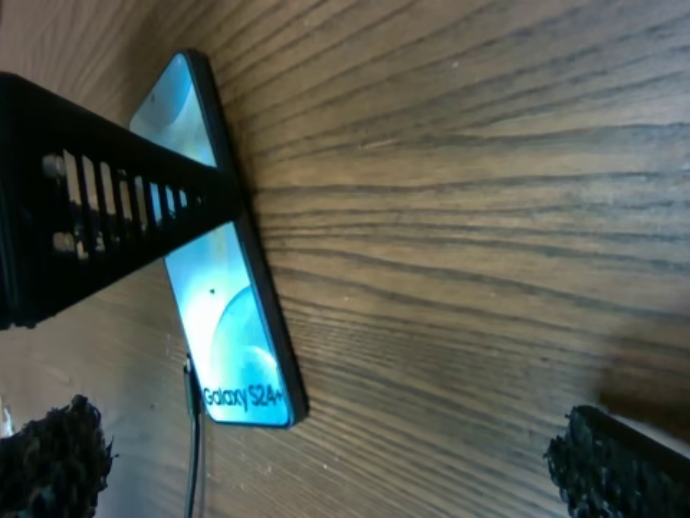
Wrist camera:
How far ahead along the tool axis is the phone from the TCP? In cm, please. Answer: Roughly 8.6 cm.
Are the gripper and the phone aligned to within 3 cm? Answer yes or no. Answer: no
